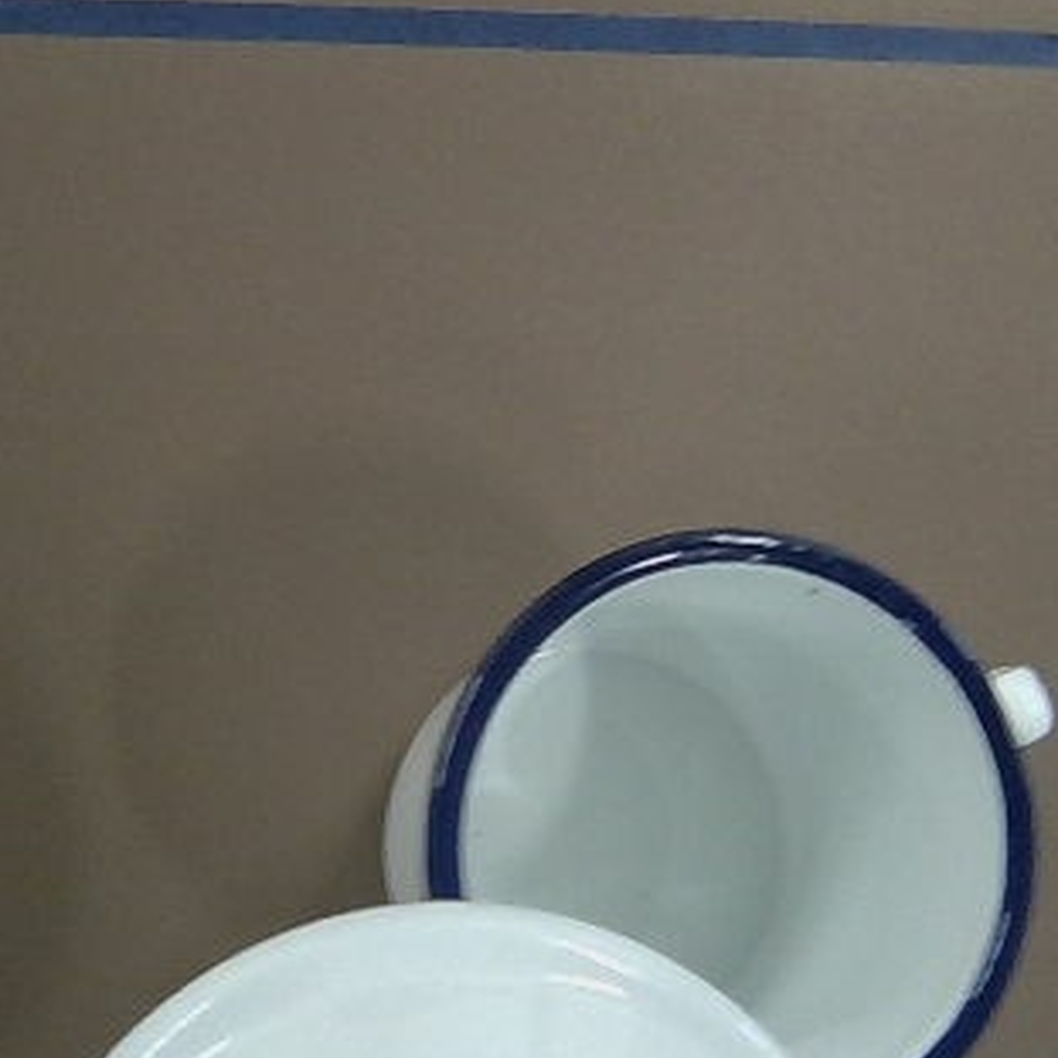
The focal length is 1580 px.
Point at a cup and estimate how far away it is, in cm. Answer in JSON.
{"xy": [729, 753], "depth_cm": 36.5}
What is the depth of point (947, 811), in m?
0.298
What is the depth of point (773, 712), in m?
0.345
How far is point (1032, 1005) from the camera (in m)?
0.381
